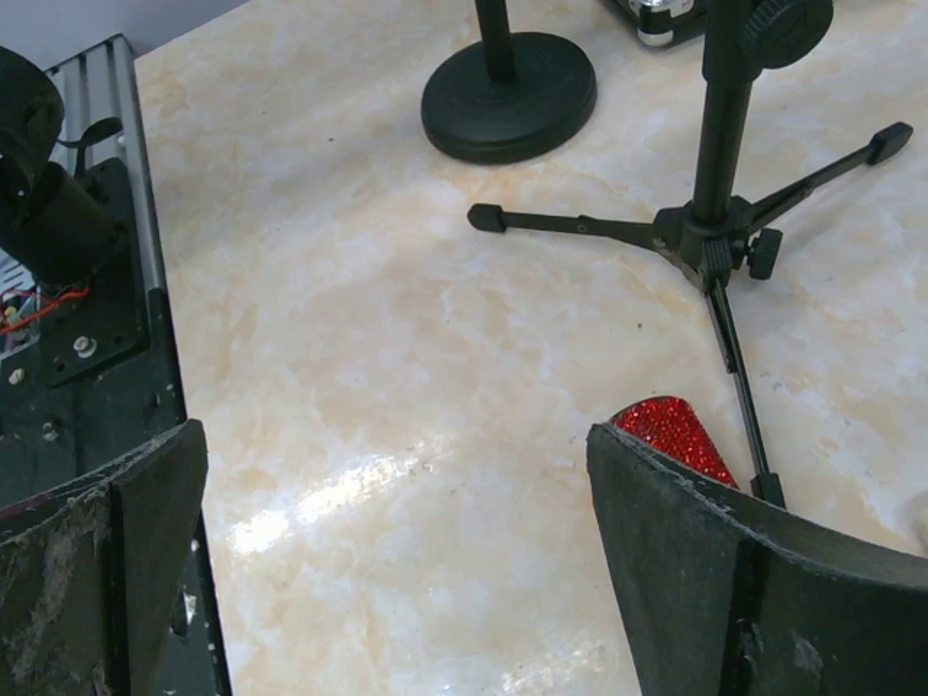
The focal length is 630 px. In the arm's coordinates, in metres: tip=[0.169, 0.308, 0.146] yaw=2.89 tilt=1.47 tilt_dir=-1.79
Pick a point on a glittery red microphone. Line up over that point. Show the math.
Glittery red microphone: pixel (659, 419)
Going straight down, the gripper lands at: (488, 582)
Gap right in the picture ~ 0.073 m
Gap up in the picture ~ 0.045 m
Picture right, in the arm's axes = (cos(yaw), sin(yaw)) = (cos(2.89), sin(2.89)) = (-0.969, 0.249)
Picture up, in the arm's axes = (-sin(yaw), cos(yaw)) = (-0.249, -0.969)
Move = gap right * picture right + gap up * picture up = 0.073 * (-0.969, 0.249) + 0.045 * (-0.249, -0.969) = (-0.082, -0.025) m
New position = tip + move = (0.169, 0.308) + (-0.082, -0.025) = (0.087, 0.283) m
Length of the move = sqrt((-0.082)**2 + (-0.025)**2) = 0.086 m
Already lined up (within 0.02 m)? 0.086 >= 0.02, so no
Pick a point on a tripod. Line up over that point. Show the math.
Tripod: pixel (764, 32)
Going straight down, the gripper lands at: (488, 582)
Gap right in the picture ~ 0.107 m
Gap up in the picture ~ 0.101 m
Picture right, in the arm's axes = (cos(yaw), sin(yaw)) = (cos(2.89), sin(2.89)) = (-0.969, 0.249)
Picture up, in the arm's axes = (-sin(yaw), cos(yaw)) = (-0.249, -0.969)
Move = gap right * picture right + gap up * picture up = 0.107 * (-0.969, 0.249) + 0.101 * (-0.249, -0.969) = (-0.129, -0.071) m
New position = tip + move = (0.169, 0.308) + (-0.129, -0.071) = (0.040, 0.237) m
Length of the move = sqrt((-0.129)**2 + (-0.071)**2) = 0.147 m
Already lined up (within 0.02 m)? 0.147 >= 0.02, so no
